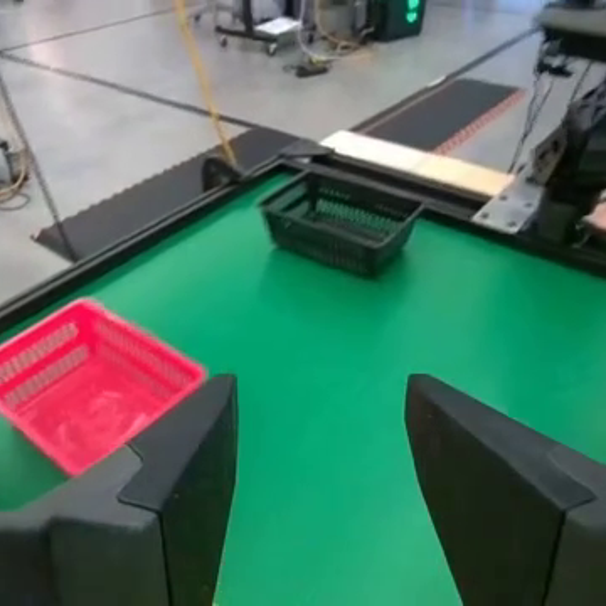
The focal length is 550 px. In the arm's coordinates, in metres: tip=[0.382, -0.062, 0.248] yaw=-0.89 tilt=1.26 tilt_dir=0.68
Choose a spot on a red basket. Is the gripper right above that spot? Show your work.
Red basket: at (79, 379)
Spot straight below the gripper: below the image
Offset right in the image ≈ -0.174 m
Offset up in the image ≈ 0.257 m
Image right, in the arm's axes = (cos(yaw), sin(yaw)) = (cos(-0.89), sin(-0.89)) = (0.629, -0.777)
Image up, in the arm's axes = (-sin(yaw), cos(yaw)) = (0.777, 0.629)
Move = offset right × image right + offset up × image up = -0.174 × (0.629, -0.777) + 0.257 × (0.777, 0.629) = (0.090, 0.297) m
Target = tip + move = (0.382, -0.062) + (0.090, 0.297) = (0.472, 0.235) m
Length of the move = √(0.090² + 0.297²) = 0.310 m
Lined up (within 0.02 m)? 0.310 ≥ 0.02, so no
